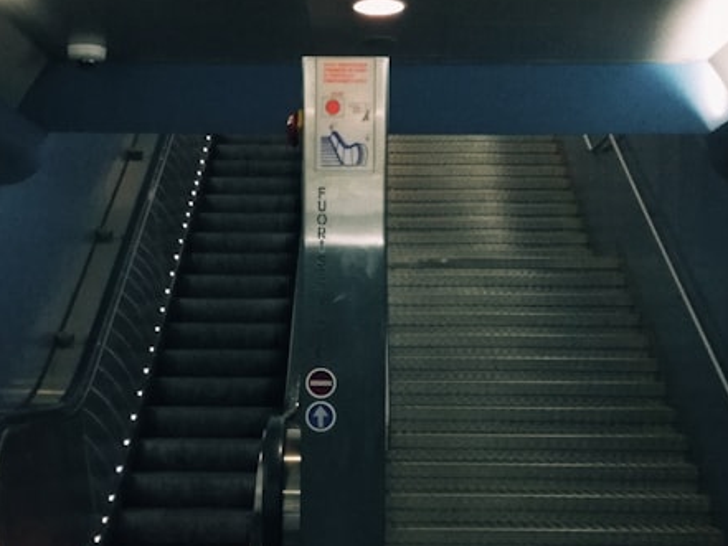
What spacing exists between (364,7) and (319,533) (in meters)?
3.51

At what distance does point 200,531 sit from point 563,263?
403cm

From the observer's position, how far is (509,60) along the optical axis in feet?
24.4

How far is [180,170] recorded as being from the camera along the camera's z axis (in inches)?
455

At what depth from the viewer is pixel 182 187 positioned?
37.6ft

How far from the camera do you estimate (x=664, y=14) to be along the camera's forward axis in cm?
657

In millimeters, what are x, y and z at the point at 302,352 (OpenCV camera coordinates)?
(-156, 203, 3404)

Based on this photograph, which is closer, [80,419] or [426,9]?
[426,9]

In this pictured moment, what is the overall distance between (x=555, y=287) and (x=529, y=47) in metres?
3.39

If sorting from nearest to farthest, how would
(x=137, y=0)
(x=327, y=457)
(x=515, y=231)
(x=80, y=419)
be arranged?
(x=327, y=457)
(x=137, y=0)
(x=80, y=419)
(x=515, y=231)

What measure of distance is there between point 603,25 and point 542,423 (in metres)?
3.07

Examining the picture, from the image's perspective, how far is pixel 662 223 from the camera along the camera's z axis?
9271mm

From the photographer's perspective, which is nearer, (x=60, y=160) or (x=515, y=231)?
(x=60, y=160)

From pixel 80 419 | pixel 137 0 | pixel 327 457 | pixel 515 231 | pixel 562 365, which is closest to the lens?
pixel 327 457

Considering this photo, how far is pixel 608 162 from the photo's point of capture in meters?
10.7

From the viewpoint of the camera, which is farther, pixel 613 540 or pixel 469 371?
pixel 469 371

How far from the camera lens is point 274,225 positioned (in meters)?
11.4

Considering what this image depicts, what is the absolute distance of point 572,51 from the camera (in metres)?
7.30

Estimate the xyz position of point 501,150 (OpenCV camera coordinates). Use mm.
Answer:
(1291, -1146, 12698)

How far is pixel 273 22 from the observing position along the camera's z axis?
259 inches

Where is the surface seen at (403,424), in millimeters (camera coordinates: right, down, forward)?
(262, 1004, 8773)

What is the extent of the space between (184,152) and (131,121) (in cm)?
452

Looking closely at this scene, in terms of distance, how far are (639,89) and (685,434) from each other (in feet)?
7.82
